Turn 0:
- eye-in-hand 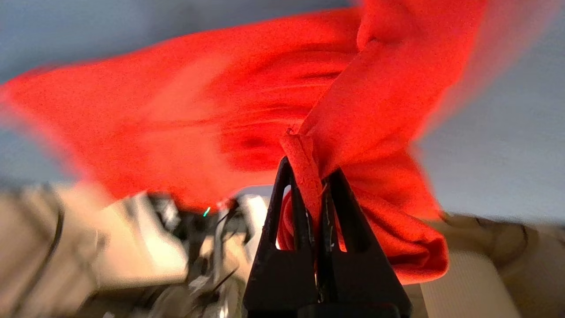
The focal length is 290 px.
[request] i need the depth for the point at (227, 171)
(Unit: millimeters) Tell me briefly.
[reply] Looks like 309 mm.
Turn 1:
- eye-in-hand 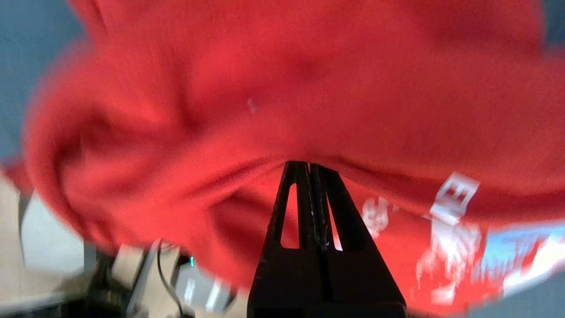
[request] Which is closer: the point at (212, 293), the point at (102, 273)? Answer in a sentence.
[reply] The point at (102, 273) is closest.
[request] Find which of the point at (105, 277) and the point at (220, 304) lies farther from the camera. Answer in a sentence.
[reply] The point at (220, 304) is the farther one.
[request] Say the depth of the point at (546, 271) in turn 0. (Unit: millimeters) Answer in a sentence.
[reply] The depth is 842 mm.
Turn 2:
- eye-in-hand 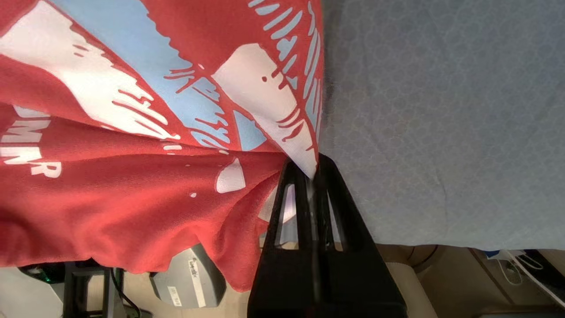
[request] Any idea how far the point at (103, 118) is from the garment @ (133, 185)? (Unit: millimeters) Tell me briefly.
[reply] approx 31 mm
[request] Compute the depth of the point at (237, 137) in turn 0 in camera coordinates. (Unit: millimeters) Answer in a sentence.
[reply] Its depth is about 276 mm.
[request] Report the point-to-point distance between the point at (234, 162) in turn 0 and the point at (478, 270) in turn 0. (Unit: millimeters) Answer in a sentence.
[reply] That's roughly 1071 mm.
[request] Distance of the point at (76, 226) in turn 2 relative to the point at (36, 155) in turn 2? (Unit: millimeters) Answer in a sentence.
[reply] The distance is about 39 mm.
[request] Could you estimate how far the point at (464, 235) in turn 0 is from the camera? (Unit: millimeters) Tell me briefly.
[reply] Roughly 975 mm.
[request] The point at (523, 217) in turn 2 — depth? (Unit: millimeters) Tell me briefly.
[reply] 249 mm from the camera.
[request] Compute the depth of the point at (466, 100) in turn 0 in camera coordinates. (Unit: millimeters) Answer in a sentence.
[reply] That's 257 mm.
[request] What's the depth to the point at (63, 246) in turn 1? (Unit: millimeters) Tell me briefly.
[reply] Looks like 740 mm.
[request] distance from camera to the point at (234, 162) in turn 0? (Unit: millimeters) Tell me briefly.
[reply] Approximately 296 mm.
